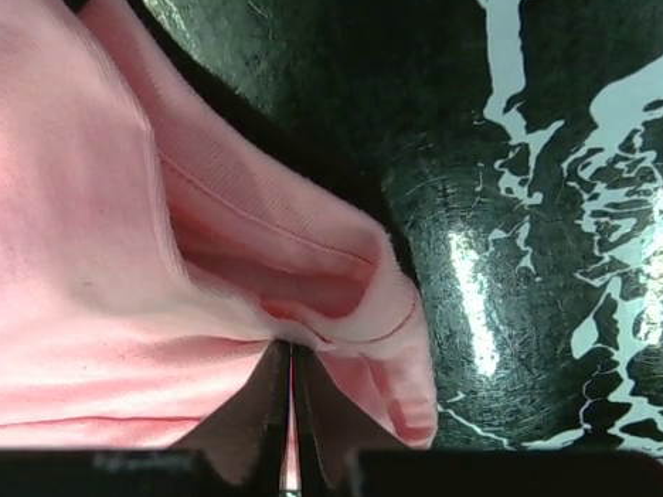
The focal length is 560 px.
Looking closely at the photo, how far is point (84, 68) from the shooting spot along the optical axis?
0.093 metres

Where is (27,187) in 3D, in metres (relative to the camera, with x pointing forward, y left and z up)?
(0.105, 0.059, 0.012)

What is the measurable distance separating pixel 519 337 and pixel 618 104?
6.5cm

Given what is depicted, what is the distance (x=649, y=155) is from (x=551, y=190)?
1.8cm

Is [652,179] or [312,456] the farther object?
[652,179]

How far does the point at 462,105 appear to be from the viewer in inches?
4.10

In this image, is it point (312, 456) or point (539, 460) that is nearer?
point (539, 460)

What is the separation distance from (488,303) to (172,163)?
8.2cm

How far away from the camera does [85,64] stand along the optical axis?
9.3cm

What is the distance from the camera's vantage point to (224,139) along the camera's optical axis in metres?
0.104

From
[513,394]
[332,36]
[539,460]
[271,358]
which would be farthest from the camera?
[513,394]

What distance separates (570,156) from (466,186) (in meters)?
0.020

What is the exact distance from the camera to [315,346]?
0.135 meters

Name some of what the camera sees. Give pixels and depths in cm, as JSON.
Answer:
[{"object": "pink shirt", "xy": [9, 221], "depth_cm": 10.8}]

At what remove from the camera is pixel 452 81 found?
0.332ft

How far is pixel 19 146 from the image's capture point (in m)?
0.101

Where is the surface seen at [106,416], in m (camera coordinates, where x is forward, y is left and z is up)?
(0.163, 0.069, -0.052)

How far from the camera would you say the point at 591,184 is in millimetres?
115
